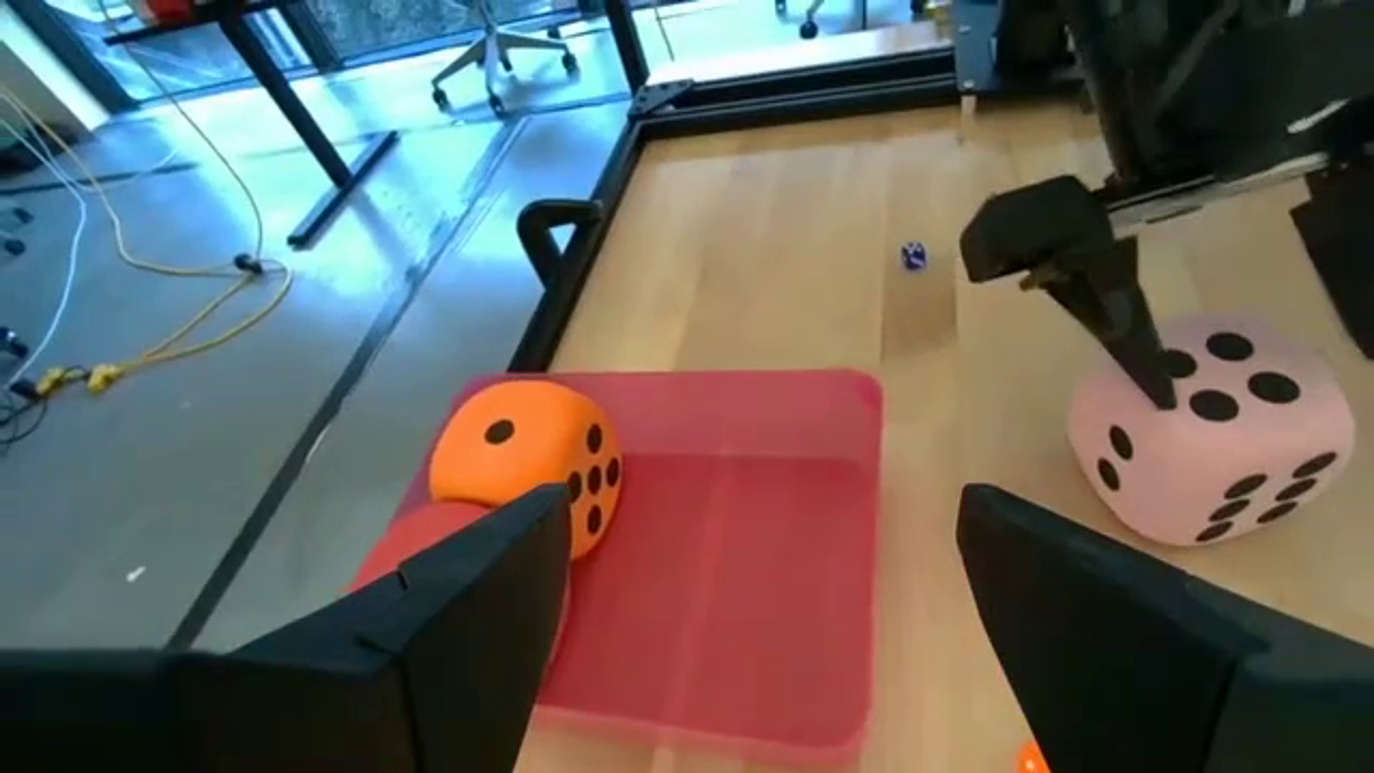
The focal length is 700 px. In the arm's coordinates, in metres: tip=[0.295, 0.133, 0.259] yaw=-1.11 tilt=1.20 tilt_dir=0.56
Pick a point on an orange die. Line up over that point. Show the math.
Orange die: at (527, 436)
Where the gripper would land: below the picture
Gap right in the picture: about -0.140 m
Gap up in the picture: about 0.188 m
Picture right, in the arm's axes = (cos(yaw), sin(yaw)) = (cos(-1.11), sin(-1.11)) = (0.445, -0.896)
Picture up, in the arm's axes = (-sin(yaw), cos(yaw)) = (0.896, 0.445)
Move = gap right * picture right + gap up * picture up = -0.140 * (0.445, -0.896) + 0.188 * (0.896, 0.445) = (0.106, 0.209) m
Target = tip + move = (0.295, 0.133) + (0.106, 0.209) = (0.401, 0.342) m
Length of the move = sqrt(0.106^2 + 0.209^2) = 0.234 m
Lined up already (within 0.02 m)? 0.234 >= 0.02, so no
